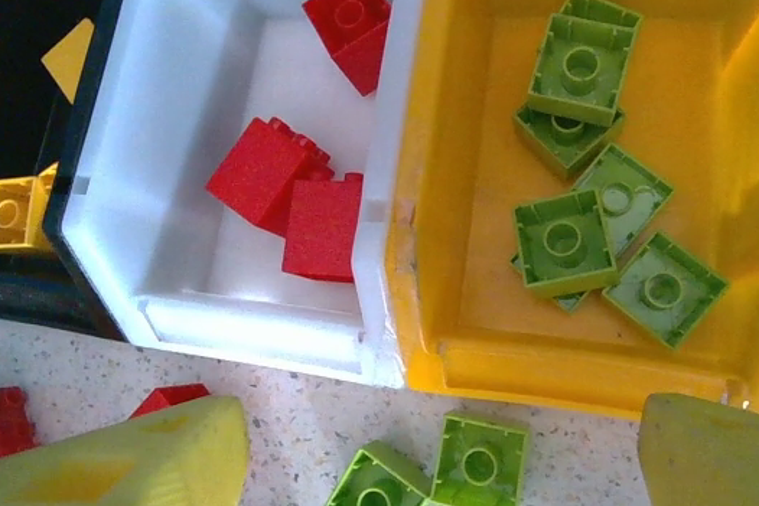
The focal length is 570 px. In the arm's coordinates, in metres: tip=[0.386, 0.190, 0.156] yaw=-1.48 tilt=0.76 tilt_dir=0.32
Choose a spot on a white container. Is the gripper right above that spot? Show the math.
White container: at (244, 325)
Spot straight below the gripper: (506, 398)
Gap right in the picture ~ -0.098 m
Gap up in the picture ~ 0.027 m
Picture right, in the arm's axes = (cos(yaw), sin(yaw)) = (cos(-1.48), sin(-1.48)) = (0.091, -0.996)
Picture up, in the arm's axes = (-sin(yaw), cos(yaw)) = (0.996, 0.091)
Move = gap right * picture right + gap up * picture up = -0.098 * (0.091, -0.996) + 0.027 * (0.996, 0.091) = (0.018, 0.100) m
Goal = tip + move = (0.386, 0.190) + (0.018, 0.100) = (0.404, 0.290) m
Length of the move = sqrt(0.018**2 + 0.100**2) = 0.102 m
Lined up (within 0.02 m)? 0.102 >= 0.02, so no
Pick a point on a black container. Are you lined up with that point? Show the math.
Black container: at (28, 51)
Spot straight below the gripper: (506, 398)
Gap right in the picture ~ -0.243 m
Gap up in the picture ~ 0.173 m
Picture right, in the arm's axes = (cos(yaw), sin(yaw)) = (cos(-1.48), sin(-1.48)) = (0.091, -0.996)
Picture up, in the arm's axes = (-sin(yaw), cos(yaw)) = (0.996, 0.091)
Move = gap right * picture right + gap up * picture up = -0.243 * (0.091, -0.996) + 0.173 * (0.996, 0.091) = (0.150, 0.258) m
Goal = tip + move = (0.386, 0.190) + (0.150, 0.258) = (0.536, 0.448) m
Length of the move = sqrt(0.150**2 + 0.258**2) = 0.298 m
Lined up (within 0.02 m)? 0.298 >= 0.02, so no
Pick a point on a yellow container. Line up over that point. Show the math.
Yellow container: at (590, 375)
Spot straight below the gripper: (506, 398)
Gap right in the picture ~ 0.028 m
Gap up in the picture ~ 0.008 m
Picture right, in the arm's axes = (cos(yaw), sin(yaw)) = (cos(-1.48), sin(-1.48)) = (0.091, -0.996)
Picture up, in the arm's axes = (-sin(yaw), cos(yaw)) = (0.996, 0.091)
Move = gap right * picture right + gap up * picture up = 0.028 * (0.091, -0.996) + 0.008 * (0.996, 0.091) = (0.011, -0.027) m
Goal = tip + move = (0.386, 0.190) + (0.011, -0.027) = (0.397, 0.163) m
Length of the move = sqrt(0.011**2 + (-0.027)**2) = 0.029 m
Lined up before moving (within 0.02 m)? 0.029 >= 0.02, so no
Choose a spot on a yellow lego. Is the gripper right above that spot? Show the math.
Yellow lego: at (2, 216)
Spot straight below the gripper: (506, 398)
Gap right in the picture ~ -0.225 m
Gap up in the picture ~ 0.079 m
Picture right, in the arm's axes = (cos(yaw), sin(yaw)) = (cos(-1.48), sin(-1.48)) = (0.091, -0.996)
Picture up, in the arm's axes = (-sin(yaw), cos(yaw)) = (0.996, 0.091)
Move = gap right * picture right + gap up * picture up = -0.225 * (0.091, -0.996) + 0.079 * (0.996, 0.091) = (0.058, 0.231) m
Goal = tip + move = (0.386, 0.190) + (0.058, 0.231) = (0.444, 0.421) m
Length of the move = sqrt(0.058**2 + 0.231**2) = 0.238 m
Lined up (within 0.02 m)? 0.238 >= 0.02, so no
